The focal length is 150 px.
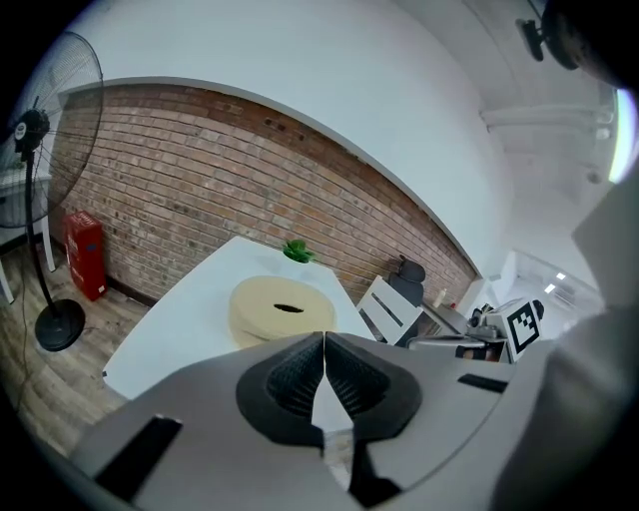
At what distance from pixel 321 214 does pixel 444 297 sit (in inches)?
79.29

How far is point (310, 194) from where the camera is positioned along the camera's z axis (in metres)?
0.807

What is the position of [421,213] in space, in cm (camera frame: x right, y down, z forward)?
(80.4, -36.1, 105.9)

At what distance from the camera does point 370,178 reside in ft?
2.817

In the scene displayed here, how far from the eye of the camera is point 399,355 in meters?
0.068

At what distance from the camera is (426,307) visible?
4.060 ft

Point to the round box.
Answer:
[280, 309]

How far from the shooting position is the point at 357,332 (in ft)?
1.532

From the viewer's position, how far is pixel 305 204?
32.27 inches

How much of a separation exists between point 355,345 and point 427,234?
142.9cm

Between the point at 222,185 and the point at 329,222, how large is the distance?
2.104 ft

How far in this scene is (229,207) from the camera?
0.715 metres

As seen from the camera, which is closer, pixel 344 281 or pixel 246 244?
pixel 246 244

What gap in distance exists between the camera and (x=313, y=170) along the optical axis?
0.763m

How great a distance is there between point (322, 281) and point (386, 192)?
0.733 m

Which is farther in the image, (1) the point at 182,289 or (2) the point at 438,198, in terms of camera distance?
(2) the point at 438,198

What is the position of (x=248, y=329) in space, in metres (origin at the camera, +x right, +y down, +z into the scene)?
(-0.124, 0.121, 0.225)

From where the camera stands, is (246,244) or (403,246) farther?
(403,246)
